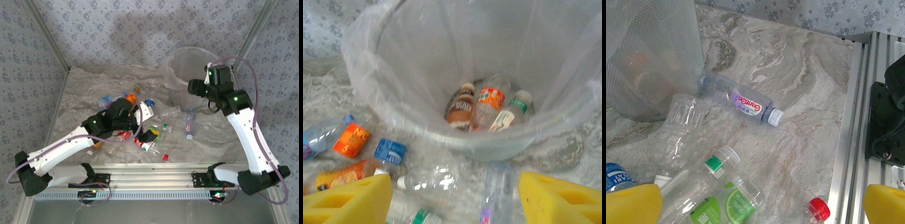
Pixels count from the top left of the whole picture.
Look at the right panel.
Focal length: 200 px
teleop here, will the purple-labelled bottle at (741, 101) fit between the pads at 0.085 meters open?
Yes.

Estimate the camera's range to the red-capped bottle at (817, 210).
0.290 meters.

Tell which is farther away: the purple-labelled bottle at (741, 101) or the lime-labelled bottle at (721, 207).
The purple-labelled bottle.

